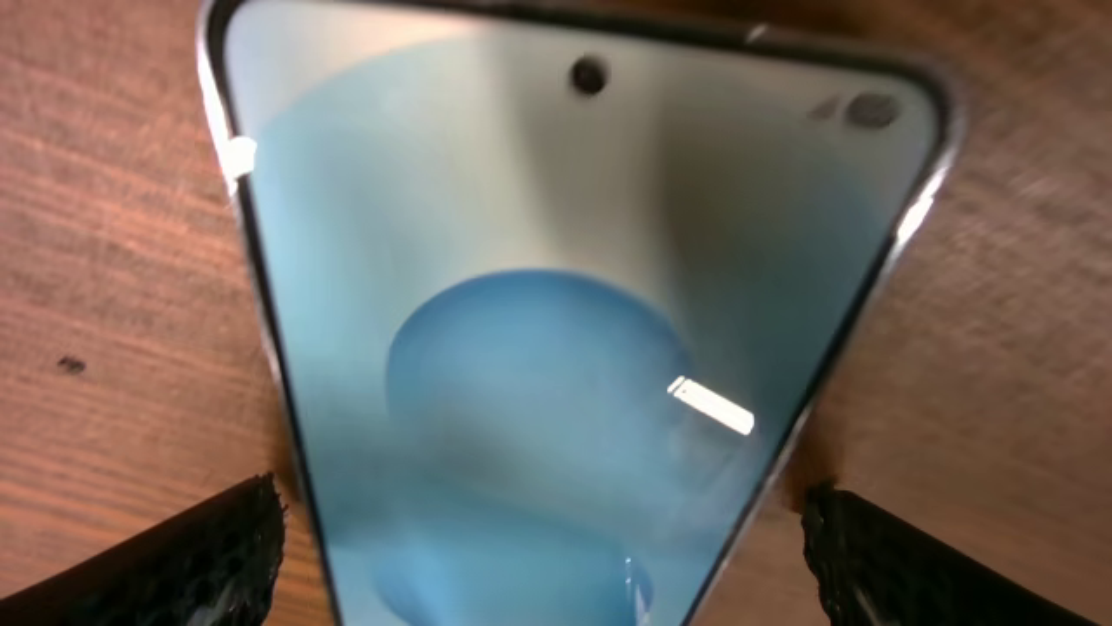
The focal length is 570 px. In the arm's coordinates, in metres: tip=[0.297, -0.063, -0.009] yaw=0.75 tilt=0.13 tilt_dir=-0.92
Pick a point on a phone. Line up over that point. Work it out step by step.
Phone: at (584, 206)
Going straight down, the gripper lands at: (552, 499)
Error right in the picture ≈ 0.003 m
Error up in the picture ≈ 0.055 m
Picture right, in the arm's axes = (cos(yaw), sin(yaw)) = (cos(0.75), sin(0.75)) = (0.732, 0.682)
Picture up, in the arm's axes = (-sin(yaw), cos(yaw)) = (-0.682, 0.732)
Move = error right * picture right + error up * picture up = 0.003 * (0.732, 0.682) + 0.055 * (-0.682, 0.732) = (-0.035, 0.042) m
Goal = tip + move = (0.297, -0.063) + (-0.035, 0.042) = (0.262, -0.021) m
Length of the move = sqrt((-0.035)^2 + 0.042^2) = 0.055 m
Lined up before the move (within 0.02 m)? 0.055 >= 0.02, so no
